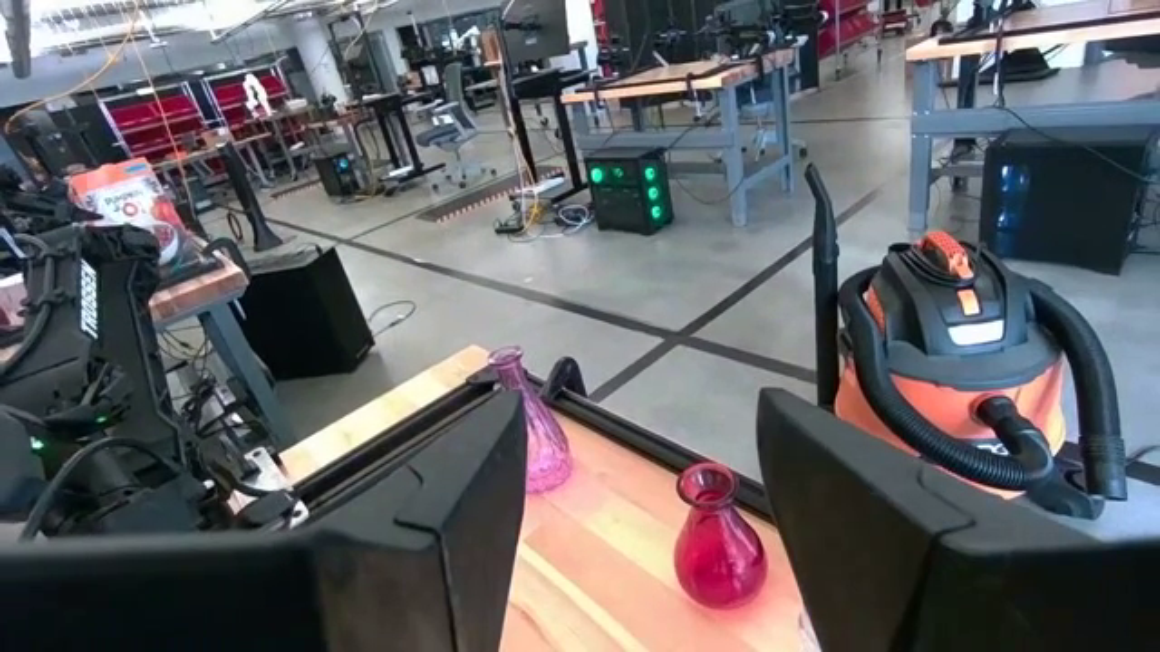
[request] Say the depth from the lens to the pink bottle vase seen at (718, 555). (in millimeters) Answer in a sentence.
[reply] Relative to the camera, the pink bottle vase seen at (718, 555) sits at a depth of 425 mm.
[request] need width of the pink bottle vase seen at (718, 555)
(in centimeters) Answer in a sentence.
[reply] The width across the pink bottle vase seen at (718, 555) works out to 6 cm.
